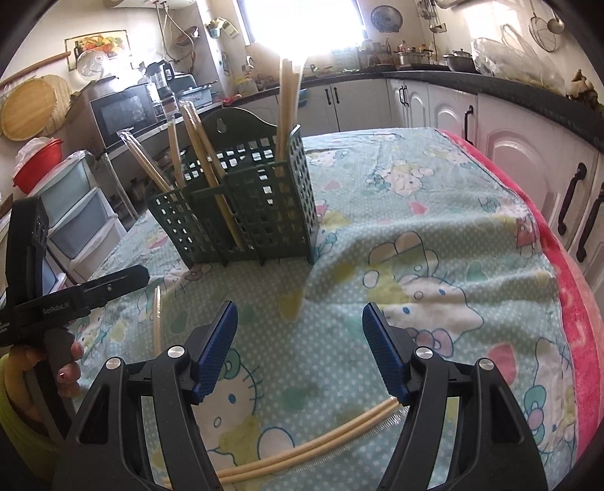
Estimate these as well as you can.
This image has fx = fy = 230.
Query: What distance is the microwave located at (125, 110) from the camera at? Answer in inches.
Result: approximately 28.2 inches
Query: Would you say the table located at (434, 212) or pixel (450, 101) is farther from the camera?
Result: pixel (450, 101)
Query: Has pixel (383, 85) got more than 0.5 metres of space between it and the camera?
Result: yes
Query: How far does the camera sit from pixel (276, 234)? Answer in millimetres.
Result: approximately 227 millimetres
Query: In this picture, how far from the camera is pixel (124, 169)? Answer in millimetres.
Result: approximately 1068 millimetres
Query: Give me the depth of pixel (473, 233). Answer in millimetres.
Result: approximately 193 millimetres
